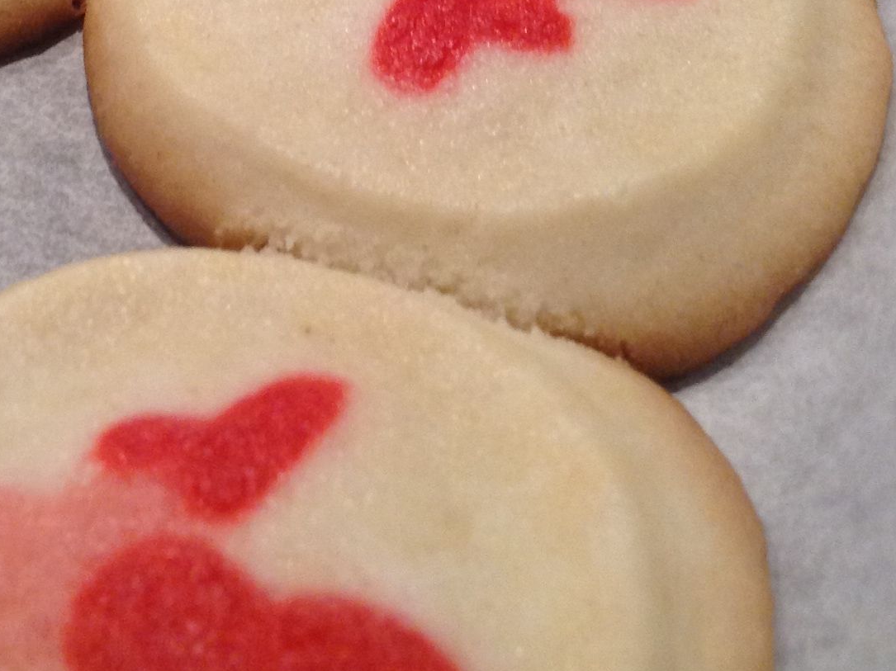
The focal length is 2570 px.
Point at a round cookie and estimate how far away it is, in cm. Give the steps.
Position in the image: (498, 65)
Edges: (87, 2), (876, 136)
Apparent size = √((876 - 87)² + (136 - 2)²) = 800 px
Physical size ≈ 5.6 cm
Depth = focal length · physical size / apparent size = 2570 · 5.6 / 800 = 18.0 cm
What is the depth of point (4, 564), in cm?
15.2
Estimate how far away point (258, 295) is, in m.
0.17
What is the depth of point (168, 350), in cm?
16.4
